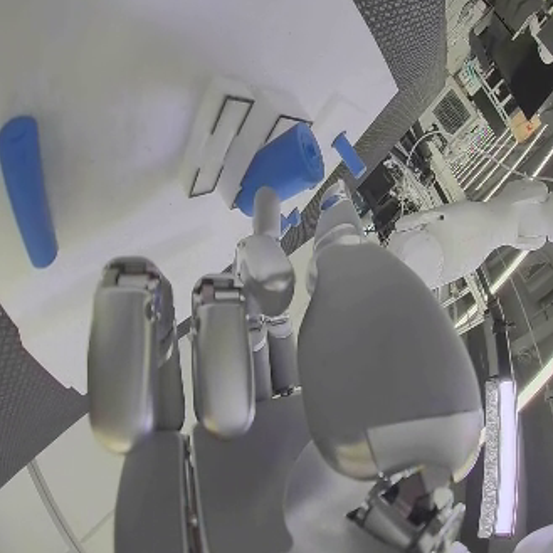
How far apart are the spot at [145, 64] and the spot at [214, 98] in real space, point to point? approx. 38mm
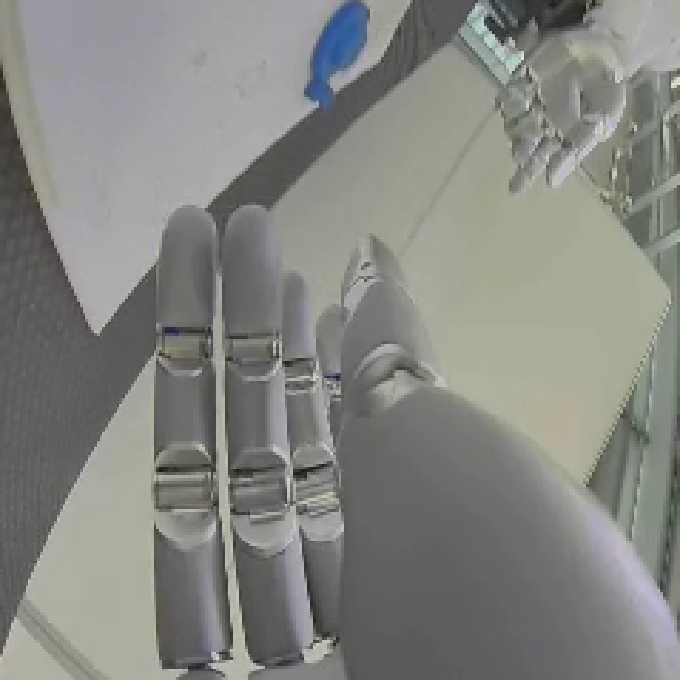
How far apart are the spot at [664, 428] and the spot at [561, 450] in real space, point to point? approx. 1415mm
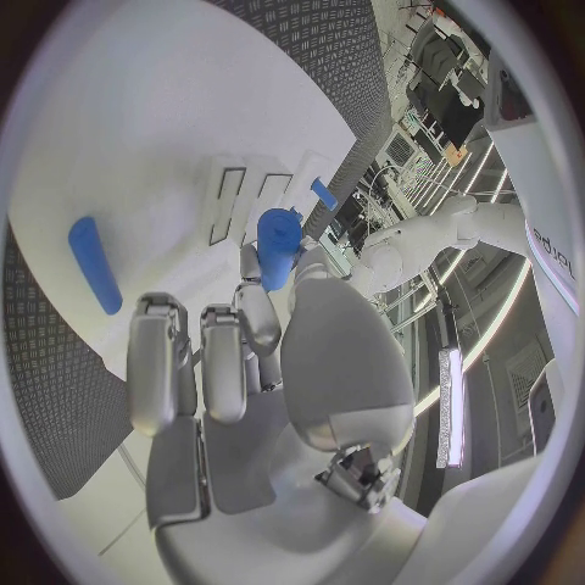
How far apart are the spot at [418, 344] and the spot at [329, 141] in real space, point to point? approx. 2818mm
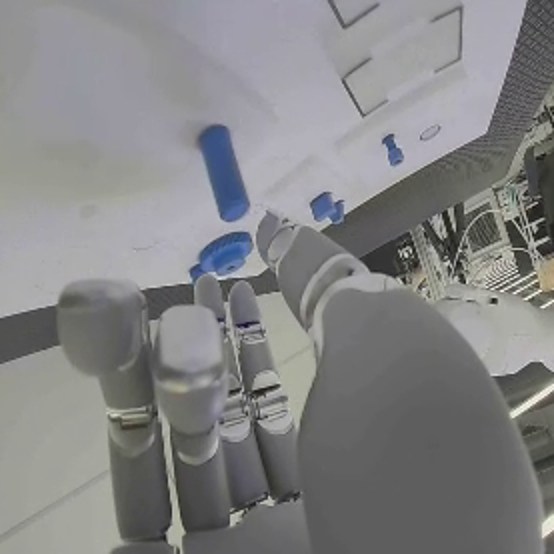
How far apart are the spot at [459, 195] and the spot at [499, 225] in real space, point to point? approx. 2259mm
